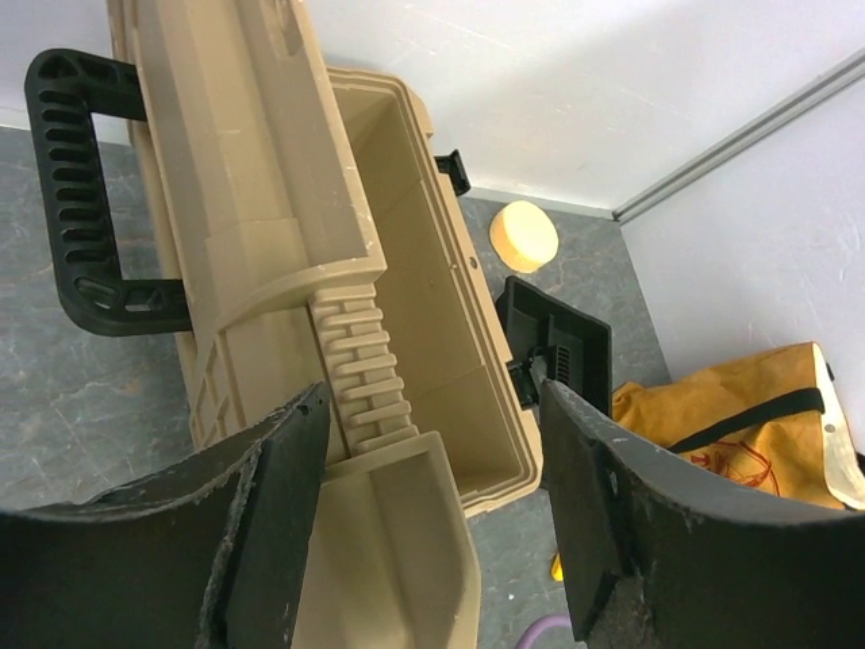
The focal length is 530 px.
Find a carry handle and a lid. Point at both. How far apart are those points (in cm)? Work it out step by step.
Carry handle: at (75, 189), depth: about 22.9 cm
Lid: at (257, 202), depth: about 17.6 cm
Gap across the image: about 10.0 cm
Depth gap = 22.9 - 17.6 = 5.3 cm
Total distance = sqrt(gap across the image^2 + depth gap^2) = sqrt(10.0^2 + 5.3^2) = 11.3 cm
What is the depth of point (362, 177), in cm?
63.0
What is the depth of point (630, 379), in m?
0.885
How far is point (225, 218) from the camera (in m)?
0.173
